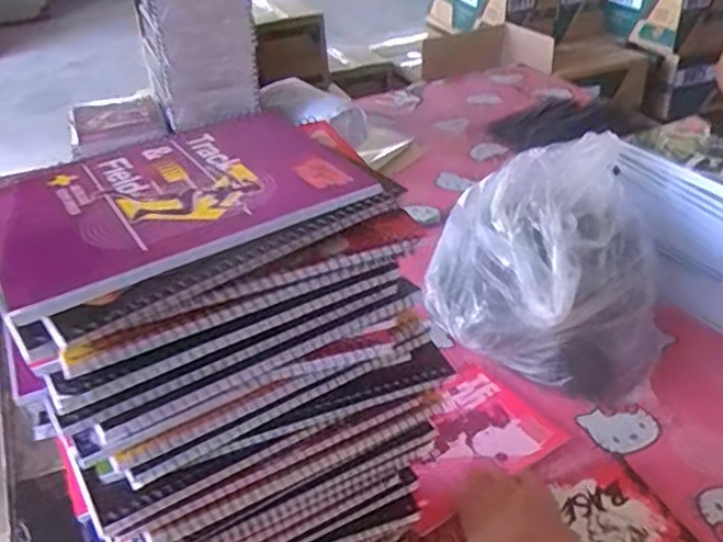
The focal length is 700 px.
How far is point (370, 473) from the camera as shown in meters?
0.461

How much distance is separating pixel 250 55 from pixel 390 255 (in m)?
0.958

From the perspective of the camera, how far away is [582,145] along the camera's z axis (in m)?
0.887

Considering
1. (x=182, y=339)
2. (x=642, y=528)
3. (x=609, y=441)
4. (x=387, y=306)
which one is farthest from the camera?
(x=609, y=441)

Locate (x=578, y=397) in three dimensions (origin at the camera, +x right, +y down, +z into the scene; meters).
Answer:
(0.243, 0.142, 0.782)

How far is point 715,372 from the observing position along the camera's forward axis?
81.7cm

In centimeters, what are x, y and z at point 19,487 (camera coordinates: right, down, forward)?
(-36.1, 22.8, 72.9)

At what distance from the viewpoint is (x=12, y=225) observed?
38.6 centimetres

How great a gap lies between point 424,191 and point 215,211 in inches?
36.80

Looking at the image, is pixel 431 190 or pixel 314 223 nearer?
pixel 314 223

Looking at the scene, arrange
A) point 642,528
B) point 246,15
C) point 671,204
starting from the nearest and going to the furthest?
point 642,528 → point 671,204 → point 246,15

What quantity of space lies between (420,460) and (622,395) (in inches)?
9.67

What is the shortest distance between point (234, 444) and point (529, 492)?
0.313 metres

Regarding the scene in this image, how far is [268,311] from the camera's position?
0.374 m

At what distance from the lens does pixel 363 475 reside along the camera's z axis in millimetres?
460

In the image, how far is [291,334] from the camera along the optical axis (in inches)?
15.16

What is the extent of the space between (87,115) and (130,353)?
113.0 centimetres

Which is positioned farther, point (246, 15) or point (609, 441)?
point (246, 15)

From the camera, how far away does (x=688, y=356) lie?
841mm

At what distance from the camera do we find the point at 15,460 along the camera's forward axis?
2.574 feet

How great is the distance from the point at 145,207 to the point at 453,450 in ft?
1.533

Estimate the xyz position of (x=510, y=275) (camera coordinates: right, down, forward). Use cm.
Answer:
(16.8, 0.6, 78.6)

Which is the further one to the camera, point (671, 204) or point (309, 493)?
point (671, 204)
